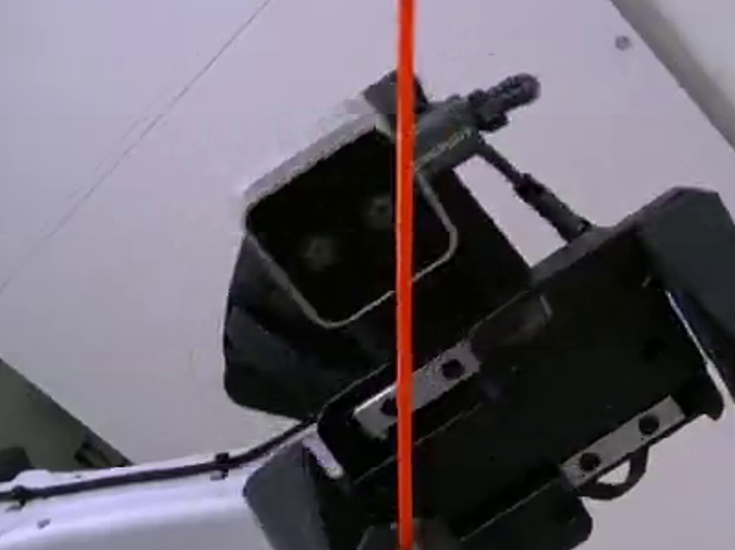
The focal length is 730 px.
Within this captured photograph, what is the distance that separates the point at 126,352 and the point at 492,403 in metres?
0.73

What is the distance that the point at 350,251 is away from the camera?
0.579ft

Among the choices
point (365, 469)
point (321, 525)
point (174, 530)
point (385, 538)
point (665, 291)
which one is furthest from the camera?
point (174, 530)

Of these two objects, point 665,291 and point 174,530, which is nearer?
point 665,291

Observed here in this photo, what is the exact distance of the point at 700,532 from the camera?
61.1cm

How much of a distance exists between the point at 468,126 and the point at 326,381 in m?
0.13

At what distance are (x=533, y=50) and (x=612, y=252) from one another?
0.68 meters

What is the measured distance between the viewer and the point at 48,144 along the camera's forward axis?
0.80m

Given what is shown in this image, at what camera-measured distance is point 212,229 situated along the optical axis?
82.4cm

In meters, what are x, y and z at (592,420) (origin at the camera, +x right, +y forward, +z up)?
(0.063, 0.196, -0.040)

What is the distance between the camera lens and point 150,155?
0.81 meters

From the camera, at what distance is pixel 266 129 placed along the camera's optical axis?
806mm

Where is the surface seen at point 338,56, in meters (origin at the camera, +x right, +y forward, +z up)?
(-0.031, 0.794, 0.237)

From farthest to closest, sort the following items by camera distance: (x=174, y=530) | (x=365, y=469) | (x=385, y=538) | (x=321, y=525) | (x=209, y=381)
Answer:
(x=209, y=381) > (x=174, y=530) > (x=365, y=469) > (x=321, y=525) > (x=385, y=538)

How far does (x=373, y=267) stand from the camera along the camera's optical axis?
17.8 centimetres

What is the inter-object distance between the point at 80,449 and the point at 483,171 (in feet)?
4.65

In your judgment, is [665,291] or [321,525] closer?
[321,525]

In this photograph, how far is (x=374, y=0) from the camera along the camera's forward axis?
0.78 metres

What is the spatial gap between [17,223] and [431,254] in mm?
751

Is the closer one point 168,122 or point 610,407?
point 610,407

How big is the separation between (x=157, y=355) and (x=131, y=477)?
536 millimetres

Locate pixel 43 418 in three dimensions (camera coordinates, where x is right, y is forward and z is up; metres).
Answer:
(-0.793, 1.798, -0.353)

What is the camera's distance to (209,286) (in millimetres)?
836
